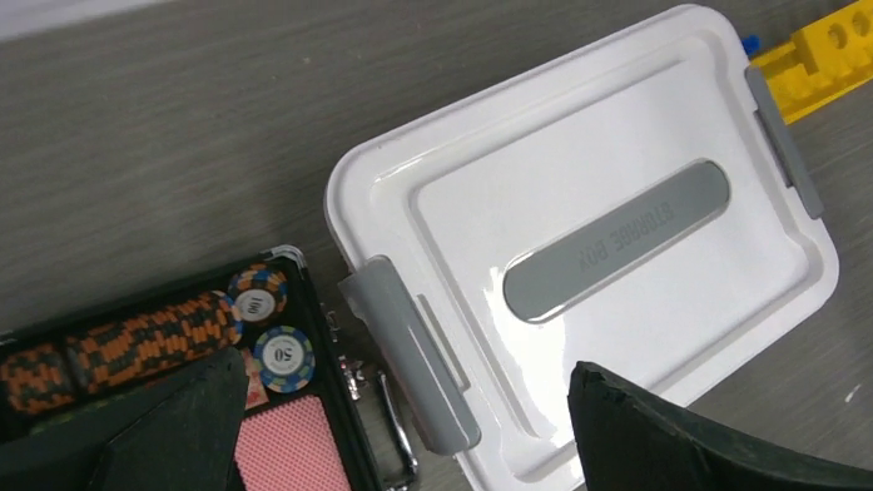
Tell me which way, left or right, the TCP should go for the lid @ (575, 222).
Answer:
Right.
How far must the jaws travel forward to reach the level of the lid @ (575, 222)?
Answer:
~14.5 centimetres.
